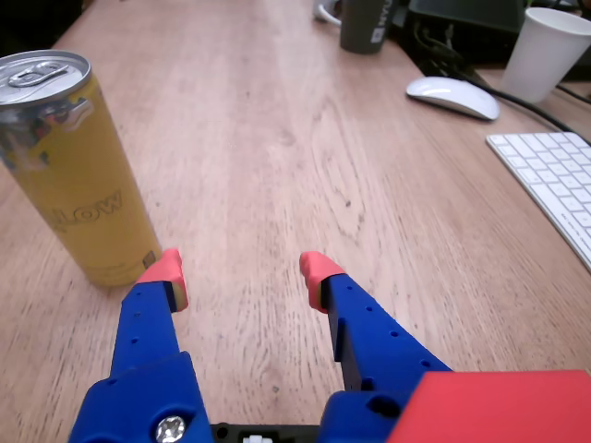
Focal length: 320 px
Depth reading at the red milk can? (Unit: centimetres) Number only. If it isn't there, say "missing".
missing
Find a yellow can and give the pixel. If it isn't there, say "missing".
(79, 175)
